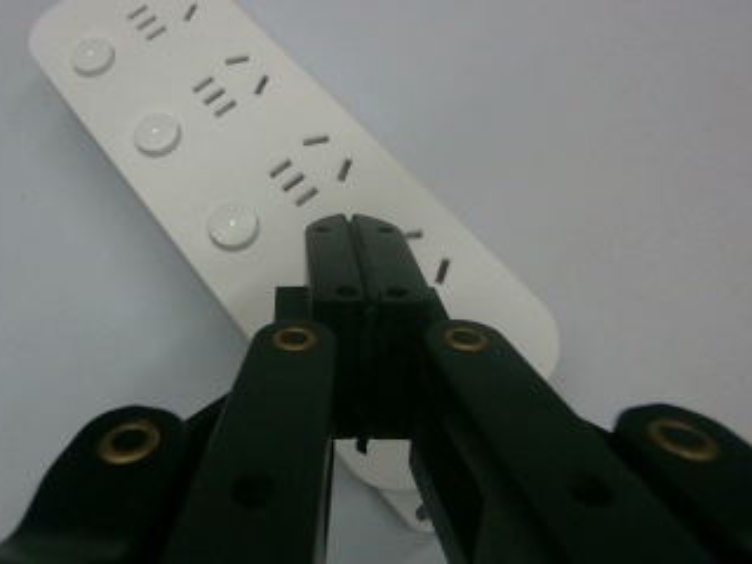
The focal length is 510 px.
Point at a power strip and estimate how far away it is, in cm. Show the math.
Pixel: (245, 158)
Endpoints: (208, 283), (361, 127)
Span in pixels = sqrt((361 - 208)**2 + (283 - 127)**2) = 219 px
Actual span ~ 6.7 cm
Distance from the camera = focal length * actual span / span in pixels = 510 * 6.7 / 219 = 15.6 cm
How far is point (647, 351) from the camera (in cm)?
15.9
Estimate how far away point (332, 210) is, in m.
0.150
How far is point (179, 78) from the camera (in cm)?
16.9
